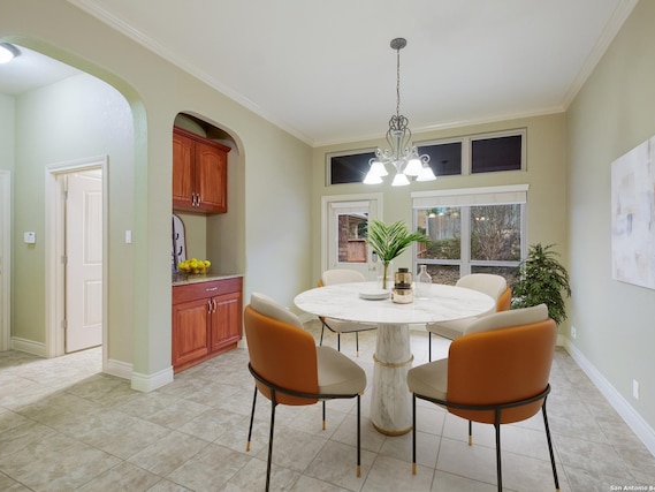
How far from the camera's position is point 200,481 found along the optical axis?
1659 millimetres

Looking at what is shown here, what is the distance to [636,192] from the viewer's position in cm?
194

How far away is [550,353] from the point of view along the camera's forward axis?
1315mm

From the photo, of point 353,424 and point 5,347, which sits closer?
point 353,424

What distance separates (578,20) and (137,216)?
3714mm

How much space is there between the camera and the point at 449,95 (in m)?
3.42

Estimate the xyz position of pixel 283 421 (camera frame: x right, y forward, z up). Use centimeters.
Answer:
(-30, 220, -121)

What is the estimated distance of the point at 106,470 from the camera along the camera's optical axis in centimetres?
176

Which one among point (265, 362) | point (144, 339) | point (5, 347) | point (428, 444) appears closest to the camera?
point (265, 362)

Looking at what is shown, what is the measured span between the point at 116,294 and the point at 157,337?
64 cm

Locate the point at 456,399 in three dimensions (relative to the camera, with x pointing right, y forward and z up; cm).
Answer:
(55, 133, -65)

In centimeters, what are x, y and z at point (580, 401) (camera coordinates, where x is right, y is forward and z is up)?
(197, 237, -121)

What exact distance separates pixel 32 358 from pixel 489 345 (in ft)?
14.4

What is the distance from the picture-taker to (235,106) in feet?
11.7

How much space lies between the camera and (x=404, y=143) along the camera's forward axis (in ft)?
14.6

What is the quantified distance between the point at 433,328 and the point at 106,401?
265cm

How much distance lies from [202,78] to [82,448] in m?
3.06

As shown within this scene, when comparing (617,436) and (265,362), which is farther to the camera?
(617,436)

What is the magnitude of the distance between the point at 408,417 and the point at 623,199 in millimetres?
2093

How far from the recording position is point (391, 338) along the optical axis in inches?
78.3

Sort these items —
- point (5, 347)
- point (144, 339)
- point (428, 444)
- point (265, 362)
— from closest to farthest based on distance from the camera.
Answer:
1. point (265, 362)
2. point (428, 444)
3. point (144, 339)
4. point (5, 347)

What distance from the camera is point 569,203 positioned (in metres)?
3.53

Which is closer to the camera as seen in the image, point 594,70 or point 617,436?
point 617,436
